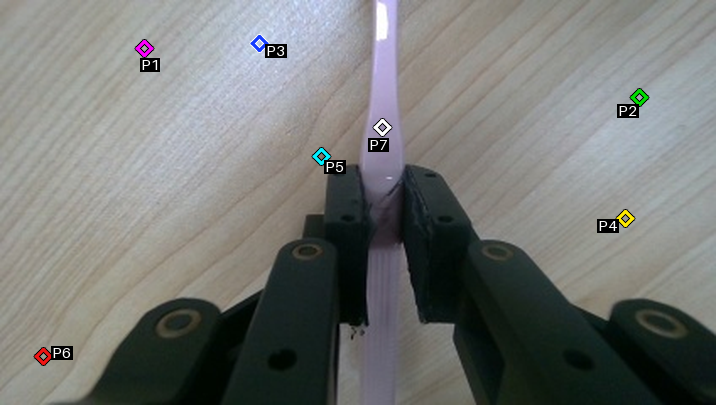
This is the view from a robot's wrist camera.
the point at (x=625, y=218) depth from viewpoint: 14 centimetres
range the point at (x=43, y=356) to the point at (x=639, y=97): 25 centimetres
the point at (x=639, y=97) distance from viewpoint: 13 centimetres
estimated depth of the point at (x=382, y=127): 10 centimetres
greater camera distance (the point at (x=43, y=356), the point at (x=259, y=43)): The point at (x=43, y=356)
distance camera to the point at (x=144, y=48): 12 centimetres
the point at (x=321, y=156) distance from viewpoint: 13 centimetres
